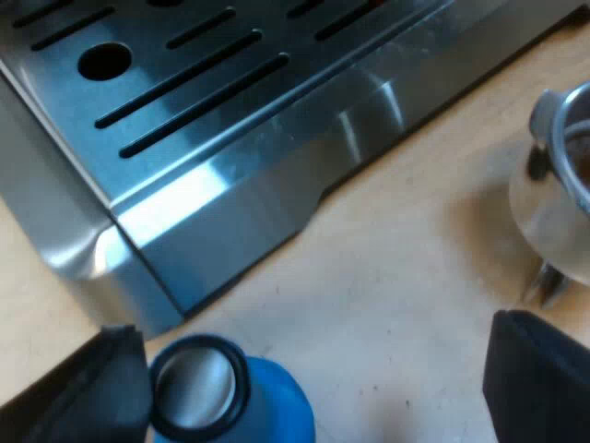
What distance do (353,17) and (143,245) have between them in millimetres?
114

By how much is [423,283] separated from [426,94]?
0.071 meters

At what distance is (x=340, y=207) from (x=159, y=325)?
8.8cm

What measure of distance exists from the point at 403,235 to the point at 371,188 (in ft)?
0.084

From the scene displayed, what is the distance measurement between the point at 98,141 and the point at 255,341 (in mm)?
87

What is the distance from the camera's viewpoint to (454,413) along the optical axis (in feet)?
0.616

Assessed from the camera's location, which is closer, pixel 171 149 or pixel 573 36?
pixel 171 149

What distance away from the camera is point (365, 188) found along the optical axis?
234 millimetres

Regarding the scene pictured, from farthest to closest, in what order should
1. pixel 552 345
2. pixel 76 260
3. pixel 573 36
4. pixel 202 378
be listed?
1. pixel 573 36
2. pixel 76 260
3. pixel 202 378
4. pixel 552 345

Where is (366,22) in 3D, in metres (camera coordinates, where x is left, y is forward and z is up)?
(-0.023, 0.202, 0.076)

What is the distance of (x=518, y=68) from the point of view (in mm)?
265

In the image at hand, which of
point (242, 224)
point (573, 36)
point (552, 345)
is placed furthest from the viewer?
point (573, 36)

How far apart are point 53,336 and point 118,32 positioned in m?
0.113

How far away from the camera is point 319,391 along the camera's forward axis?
19.3 centimetres

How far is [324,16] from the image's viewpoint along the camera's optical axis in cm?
20.4

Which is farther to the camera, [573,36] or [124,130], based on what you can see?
[573,36]

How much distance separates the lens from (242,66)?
0.632ft

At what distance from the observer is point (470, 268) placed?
0.703ft

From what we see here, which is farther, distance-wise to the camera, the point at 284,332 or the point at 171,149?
the point at 284,332

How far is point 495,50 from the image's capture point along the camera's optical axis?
0.225 metres

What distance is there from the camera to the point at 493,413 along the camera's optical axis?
0.118 metres

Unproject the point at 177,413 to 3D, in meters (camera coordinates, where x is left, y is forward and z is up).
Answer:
(0.027, 0.122, -0.039)

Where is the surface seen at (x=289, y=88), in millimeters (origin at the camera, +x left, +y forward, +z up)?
(4, 187, 49)
